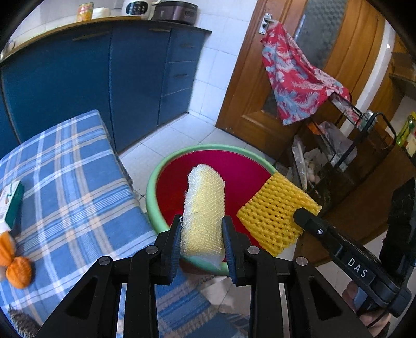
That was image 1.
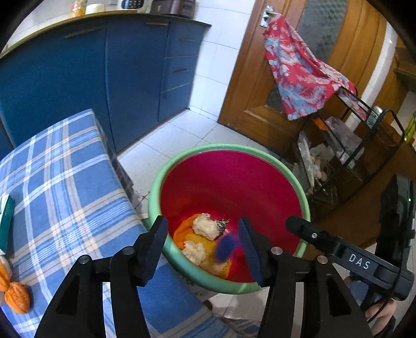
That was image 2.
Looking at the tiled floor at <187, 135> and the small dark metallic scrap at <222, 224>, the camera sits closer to the small dark metallic scrap.
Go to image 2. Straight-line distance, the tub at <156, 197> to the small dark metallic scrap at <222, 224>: 278 mm.
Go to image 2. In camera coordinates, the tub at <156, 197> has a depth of 182 mm.
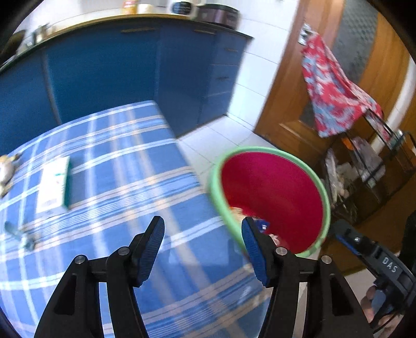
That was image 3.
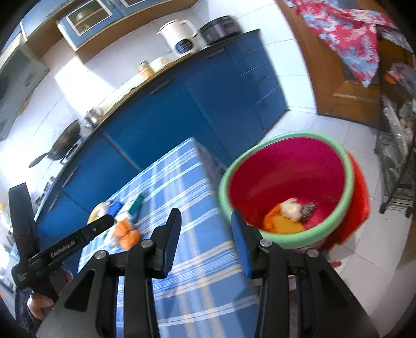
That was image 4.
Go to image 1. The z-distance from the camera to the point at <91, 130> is 244 mm.
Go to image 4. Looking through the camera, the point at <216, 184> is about 352 mm away.
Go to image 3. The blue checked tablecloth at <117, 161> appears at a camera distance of 214 mm.
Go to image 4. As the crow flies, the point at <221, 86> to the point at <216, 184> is 739 mm.
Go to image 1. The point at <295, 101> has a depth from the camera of 642 mm.
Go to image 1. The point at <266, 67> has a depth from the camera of 761 mm.
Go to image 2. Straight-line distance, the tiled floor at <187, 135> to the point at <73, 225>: 1054 mm.
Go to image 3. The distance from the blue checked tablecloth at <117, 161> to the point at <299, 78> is 1156 mm.
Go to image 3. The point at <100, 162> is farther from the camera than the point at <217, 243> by 39 mm.
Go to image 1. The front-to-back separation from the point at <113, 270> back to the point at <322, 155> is 712 mm.
